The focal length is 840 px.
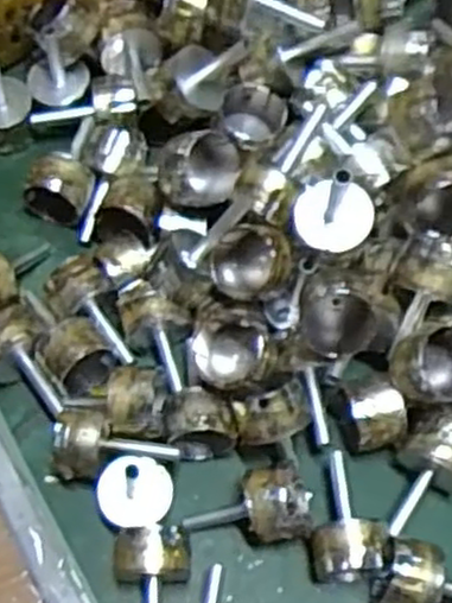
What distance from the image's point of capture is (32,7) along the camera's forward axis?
88.4cm

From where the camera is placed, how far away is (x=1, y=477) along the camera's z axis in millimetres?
454

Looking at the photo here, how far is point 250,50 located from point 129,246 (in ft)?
0.66

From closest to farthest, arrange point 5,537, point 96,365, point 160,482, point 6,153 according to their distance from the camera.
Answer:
1. point 5,537
2. point 160,482
3. point 96,365
4. point 6,153

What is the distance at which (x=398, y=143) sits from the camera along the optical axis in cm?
76.0

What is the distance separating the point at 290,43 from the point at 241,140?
0.11 m

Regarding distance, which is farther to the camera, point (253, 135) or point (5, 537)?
point (253, 135)

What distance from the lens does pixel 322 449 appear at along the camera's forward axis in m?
0.76

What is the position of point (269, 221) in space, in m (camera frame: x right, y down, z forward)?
(0.035, -0.065, 0.736)

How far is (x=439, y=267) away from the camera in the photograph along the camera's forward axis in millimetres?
710

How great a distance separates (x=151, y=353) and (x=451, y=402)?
0.27m

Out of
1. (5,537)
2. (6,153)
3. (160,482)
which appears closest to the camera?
(5,537)

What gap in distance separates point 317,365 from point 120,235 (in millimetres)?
220

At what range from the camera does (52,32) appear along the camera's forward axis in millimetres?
850

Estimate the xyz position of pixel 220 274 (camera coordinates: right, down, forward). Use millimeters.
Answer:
(-6, -22, 751)

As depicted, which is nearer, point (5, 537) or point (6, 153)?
point (5, 537)

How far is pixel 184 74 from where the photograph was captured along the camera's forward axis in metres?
0.84

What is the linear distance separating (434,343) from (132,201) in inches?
11.76

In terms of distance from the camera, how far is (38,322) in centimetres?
75.6

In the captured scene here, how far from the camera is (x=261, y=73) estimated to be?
2.669 ft

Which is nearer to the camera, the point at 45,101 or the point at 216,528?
the point at 216,528

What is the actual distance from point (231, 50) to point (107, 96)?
0.13 meters

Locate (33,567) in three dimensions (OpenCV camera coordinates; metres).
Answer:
(-0.099, 0.137, 0.416)
